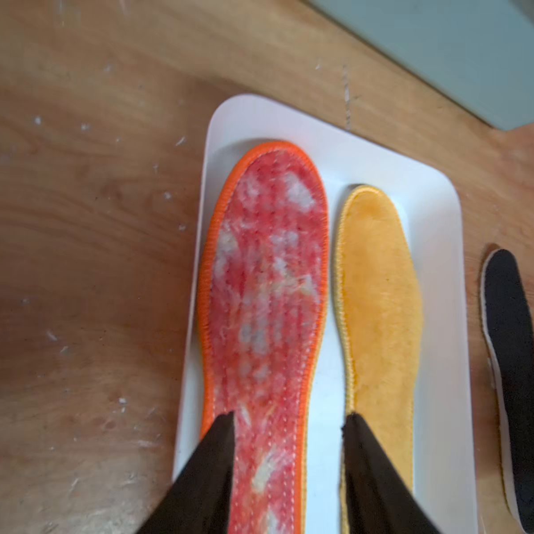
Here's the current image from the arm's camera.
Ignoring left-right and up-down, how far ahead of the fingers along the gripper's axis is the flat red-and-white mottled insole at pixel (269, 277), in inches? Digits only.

3.0

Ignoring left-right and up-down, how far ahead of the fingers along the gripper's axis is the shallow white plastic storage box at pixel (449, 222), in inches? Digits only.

5.8

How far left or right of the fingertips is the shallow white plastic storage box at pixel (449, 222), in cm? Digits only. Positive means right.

+12.2

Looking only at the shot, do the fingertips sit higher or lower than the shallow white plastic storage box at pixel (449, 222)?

lower

